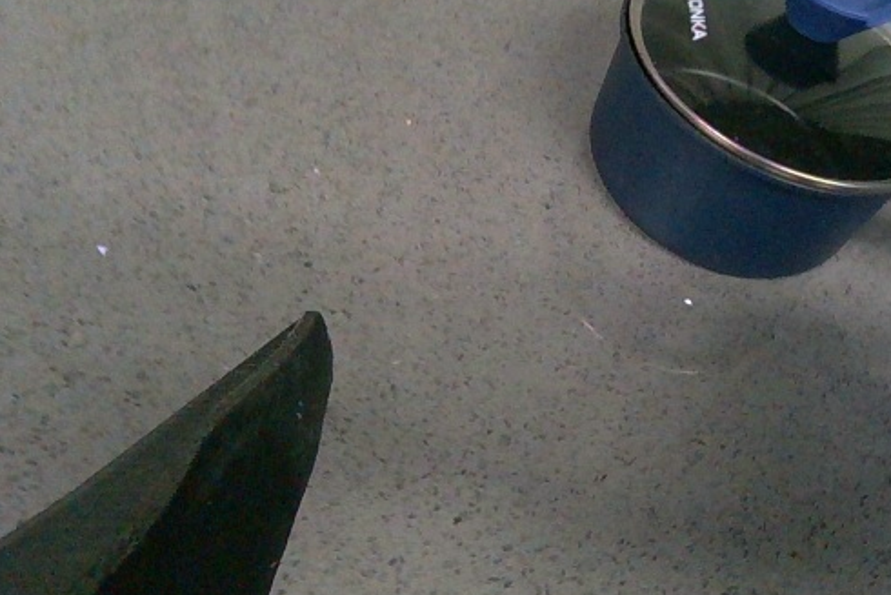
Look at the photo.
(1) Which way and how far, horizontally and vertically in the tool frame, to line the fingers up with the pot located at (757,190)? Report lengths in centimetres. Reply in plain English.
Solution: The sideways and vertical offset from the gripper's axis to the pot located at (757,190) is 8.1 cm to the right and 8.6 cm down.
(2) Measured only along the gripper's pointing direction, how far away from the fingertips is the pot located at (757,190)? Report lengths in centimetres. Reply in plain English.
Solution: The approach depth from the fingertips to the pot is about 19.2 cm.
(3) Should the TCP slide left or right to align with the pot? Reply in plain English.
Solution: Relative to the end effector, the pot falls on the right.
